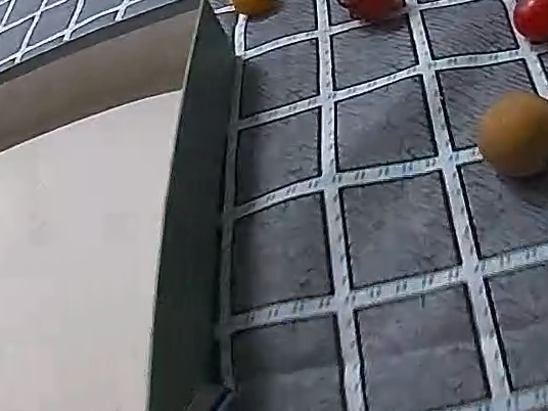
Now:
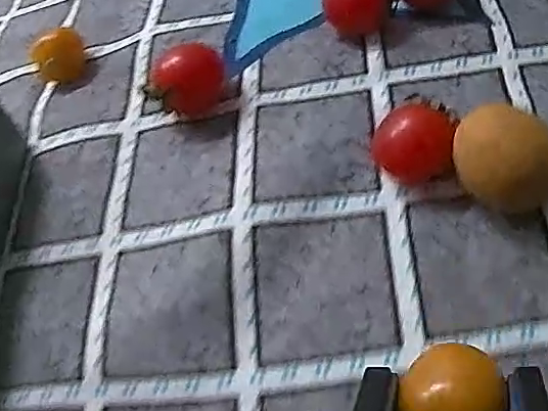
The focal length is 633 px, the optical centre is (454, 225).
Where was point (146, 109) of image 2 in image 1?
[334, 21]
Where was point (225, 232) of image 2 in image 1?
[417, 76]
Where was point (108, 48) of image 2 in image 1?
out of view
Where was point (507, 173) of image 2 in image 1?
out of view
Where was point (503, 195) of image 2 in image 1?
out of view
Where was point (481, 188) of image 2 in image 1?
out of view
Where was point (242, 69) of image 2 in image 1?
out of view
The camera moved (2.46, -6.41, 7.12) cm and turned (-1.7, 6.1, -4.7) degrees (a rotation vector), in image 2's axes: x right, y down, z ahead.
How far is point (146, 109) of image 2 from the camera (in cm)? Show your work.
Match in image 1: (334, 21)
Lens distortion: too large to triangulate
Depth ≈ 17.8 cm
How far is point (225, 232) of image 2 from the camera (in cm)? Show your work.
Match in image 1: (417, 76)
Lens distortion: too large to triangulate
Depth ≈ 15.3 cm
